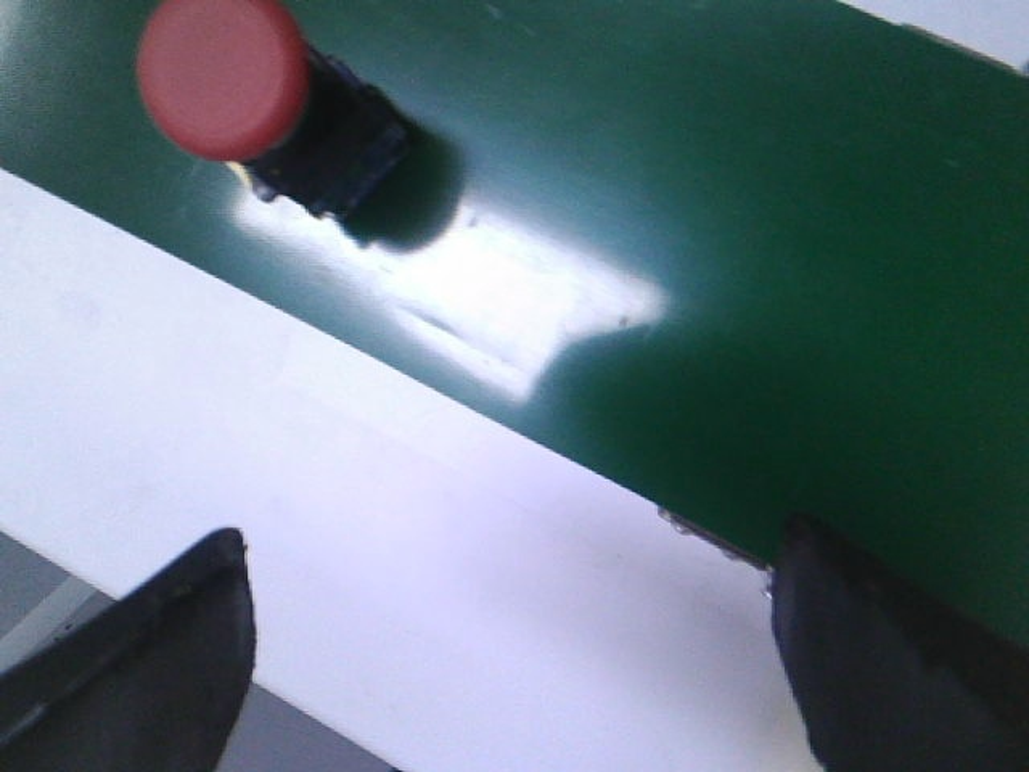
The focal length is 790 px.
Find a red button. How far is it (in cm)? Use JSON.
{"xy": [222, 63], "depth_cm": 16.6}
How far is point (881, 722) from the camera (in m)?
0.088
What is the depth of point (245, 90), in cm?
16.6
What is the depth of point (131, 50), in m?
0.255
